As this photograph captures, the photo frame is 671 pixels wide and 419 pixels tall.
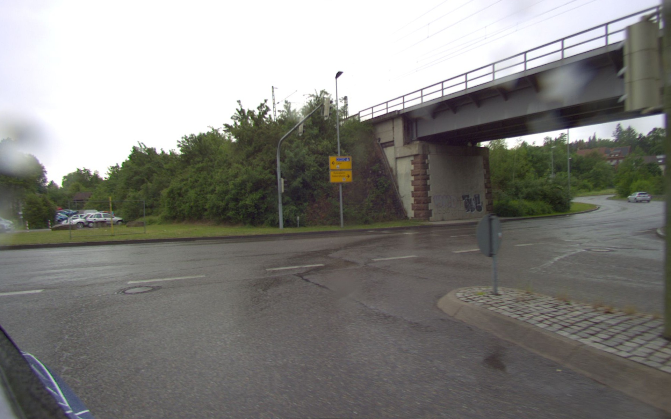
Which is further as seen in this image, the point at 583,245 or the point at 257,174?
the point at 257,174

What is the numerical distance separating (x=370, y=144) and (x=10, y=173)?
67.6 m

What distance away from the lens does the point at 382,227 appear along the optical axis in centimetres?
2583

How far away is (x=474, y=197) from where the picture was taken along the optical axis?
30560mm

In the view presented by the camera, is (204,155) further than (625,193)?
No

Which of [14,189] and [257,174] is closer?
[257,174]

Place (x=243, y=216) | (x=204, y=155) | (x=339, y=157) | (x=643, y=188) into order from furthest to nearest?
(x=643, y=188), (x=204, y=155), (x=339, y=157), (x=243, y=216)

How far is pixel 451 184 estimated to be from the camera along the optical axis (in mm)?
28906

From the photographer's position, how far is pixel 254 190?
24.2 meters

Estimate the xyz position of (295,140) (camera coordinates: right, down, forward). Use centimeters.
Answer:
(-285, -530, 2819)

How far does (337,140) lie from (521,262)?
2164 cm

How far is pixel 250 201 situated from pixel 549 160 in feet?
126

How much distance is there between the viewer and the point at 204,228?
2626 cm

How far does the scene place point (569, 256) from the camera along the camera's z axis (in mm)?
9224

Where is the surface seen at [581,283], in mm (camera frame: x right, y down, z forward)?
(4456, 1294, 6182)

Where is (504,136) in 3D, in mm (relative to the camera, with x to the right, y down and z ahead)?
(14089, -5646, 28179)

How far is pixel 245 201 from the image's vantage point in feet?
77.7

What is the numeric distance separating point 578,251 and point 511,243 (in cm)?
297

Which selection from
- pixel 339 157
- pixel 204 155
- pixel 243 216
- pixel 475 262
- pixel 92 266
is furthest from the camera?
pixel 204 155

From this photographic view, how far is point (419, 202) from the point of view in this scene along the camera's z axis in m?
27.1

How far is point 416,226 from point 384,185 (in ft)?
15.8

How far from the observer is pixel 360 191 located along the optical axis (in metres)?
27.6

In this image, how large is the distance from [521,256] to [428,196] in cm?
1823
